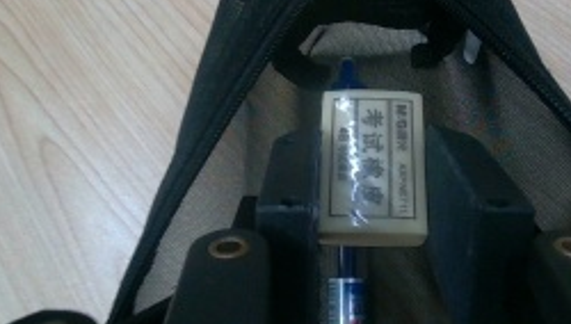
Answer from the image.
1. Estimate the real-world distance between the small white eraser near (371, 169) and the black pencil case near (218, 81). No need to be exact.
about 38 mm
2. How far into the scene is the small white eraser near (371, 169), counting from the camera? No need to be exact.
about 107 mm
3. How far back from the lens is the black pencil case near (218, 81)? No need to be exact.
about 107 mm
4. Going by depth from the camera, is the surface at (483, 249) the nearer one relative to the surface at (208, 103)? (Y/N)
Y
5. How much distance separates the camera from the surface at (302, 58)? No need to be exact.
about 170 mm
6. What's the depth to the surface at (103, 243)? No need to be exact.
about 180 mm
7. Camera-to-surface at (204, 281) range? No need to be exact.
about 66 mm
